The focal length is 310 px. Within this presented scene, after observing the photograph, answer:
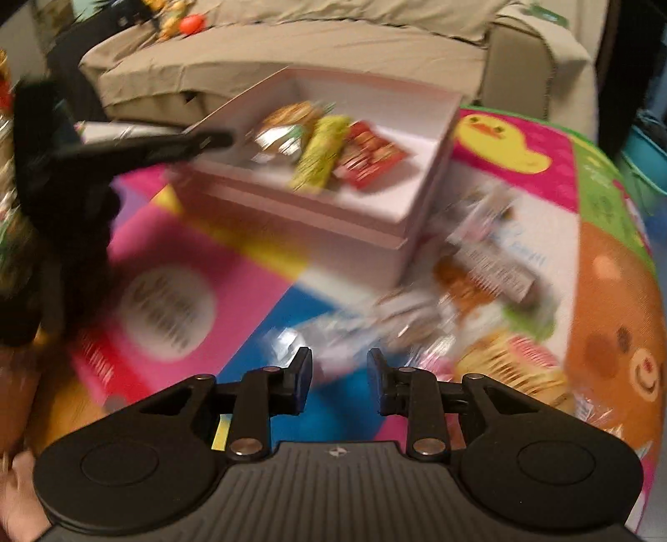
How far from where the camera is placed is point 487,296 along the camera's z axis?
7.98 inches

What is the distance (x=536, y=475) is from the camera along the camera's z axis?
40mm

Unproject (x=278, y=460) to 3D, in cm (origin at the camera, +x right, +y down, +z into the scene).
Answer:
(-1.2, 3.5, 5.2)

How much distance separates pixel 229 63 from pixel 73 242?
1.033 m

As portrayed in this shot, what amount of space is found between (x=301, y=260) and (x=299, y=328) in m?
0.051

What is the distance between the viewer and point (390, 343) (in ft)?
0.602

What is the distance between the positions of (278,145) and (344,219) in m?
0.142

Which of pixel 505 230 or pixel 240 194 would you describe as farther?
pixel 505 230

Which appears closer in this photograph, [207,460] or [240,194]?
[207,460]

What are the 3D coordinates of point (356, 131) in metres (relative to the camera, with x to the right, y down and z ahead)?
(0.018, -0.144, 0.283)

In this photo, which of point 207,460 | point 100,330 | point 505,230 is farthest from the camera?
point 505,230

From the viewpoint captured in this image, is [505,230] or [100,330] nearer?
[100,330]

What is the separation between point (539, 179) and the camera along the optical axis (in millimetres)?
275

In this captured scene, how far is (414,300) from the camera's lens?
19.9 centimetres

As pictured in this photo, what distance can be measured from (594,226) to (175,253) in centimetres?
39.6

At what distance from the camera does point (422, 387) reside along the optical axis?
3.31 inches

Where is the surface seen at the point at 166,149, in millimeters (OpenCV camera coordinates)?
(-115, -86, 173)

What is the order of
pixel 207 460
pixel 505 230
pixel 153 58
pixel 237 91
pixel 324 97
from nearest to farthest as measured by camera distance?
pixel 207 460 → pixel 505 230 → pixel 324 97 → pixel 237 91 → pixel 153 58

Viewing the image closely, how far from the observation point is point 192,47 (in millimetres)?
1045

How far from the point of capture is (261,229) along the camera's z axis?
0.210 meters

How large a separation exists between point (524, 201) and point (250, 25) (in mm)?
1651

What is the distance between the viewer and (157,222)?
25.4 centimetres

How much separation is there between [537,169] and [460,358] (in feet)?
0.831
